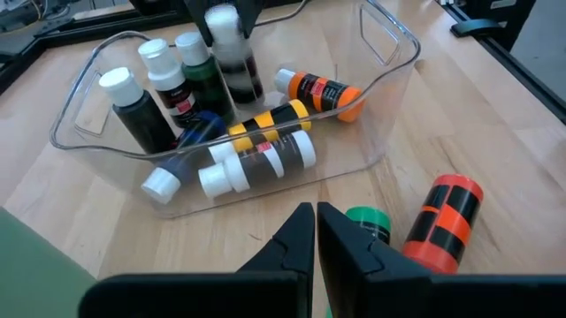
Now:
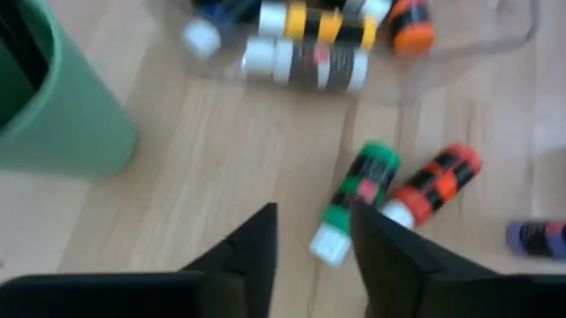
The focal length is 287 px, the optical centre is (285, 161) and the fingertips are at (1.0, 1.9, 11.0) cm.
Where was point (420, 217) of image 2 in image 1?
[443, 270]
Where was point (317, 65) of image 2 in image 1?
[265, 156]
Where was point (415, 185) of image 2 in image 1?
[418, 239]
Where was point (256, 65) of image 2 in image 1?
[213, 185]
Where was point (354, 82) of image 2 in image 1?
[305, 154]
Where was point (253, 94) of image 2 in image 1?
[222, 215]
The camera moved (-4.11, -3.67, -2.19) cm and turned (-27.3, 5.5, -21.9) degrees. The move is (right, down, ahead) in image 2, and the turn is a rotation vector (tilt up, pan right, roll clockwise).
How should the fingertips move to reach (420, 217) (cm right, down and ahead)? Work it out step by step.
Same point in image 1: (443, 270)
Lens distortion: small
With the camera's turn undone = (443, 270) rotated by (27.3, -5.5, 21.9) degrees = (376, 169)
Disparity in y = 169 − 217 = -48 px
Pixels from centre = 169 − 161 = 8 px
Depth = (focal length × move down − pixels from centre × move ahead) ÷ disparity = (287 × (-3.67) − 8 × (-2.19)) ÷ (-48) = (-1053.29 − (-17.52)) ÷ (-48) = -1035.77 ÷ (-48) = 21.6 cm
Right of the camera = (x − centre x) × depth ÷ focal length = (420 − 285) × 21.6 ÷ 287 = 10.2 cm
Down from the camera = (y − centre y) × depth ÷ focal length = (217 − 161) × 21.6 ÷ 287 = 4.2 cm
From the fingertips = (right, down, depth) − fingertips = (10.2, 4.2, 21.6) − (1.0, 1.9, 11.0) = (9.2, 2.3, 10.6) cm
Between the fingers? no
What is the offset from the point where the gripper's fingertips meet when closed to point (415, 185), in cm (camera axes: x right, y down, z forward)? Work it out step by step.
Same point in image 1: (418, 239)
Lens distortion: small
With the camera's turn undone = (418, 239) rotated by (27.3, -5.5, 21.9) degrees = (371, 138)
Disparity in y = 138 − 185 = -47 px
Pixels from centre = 138 − 161 = -23 px
Depth = (focal length × move down − pixels from centre × move ahead) ÷ disparity = (287 × (-3.67) − (-23) × (-2.19)) ÷ (-47) = (-1053.29 − 50.37) ÷ (-47) = -1103.66 ÷ (-47) = 23.5 cm
Right of the camera = (x − centre x) × depth ÷ focal length = (415 − 285) × 23.5 ÷ 287 = 10.6 cm
Down from the camera = (y − centre y) × depth ÷ focal length = (185 − 161) × 23.5 ÷ 287 = 2.0 cm
From the fingertips = (right, down, depth) − fingertips = (10.6, 2.0, 23.5) − (1.0, 1.9, 11.0) = (9.6, 0.1, 12.5) cm
Between the fingers? no
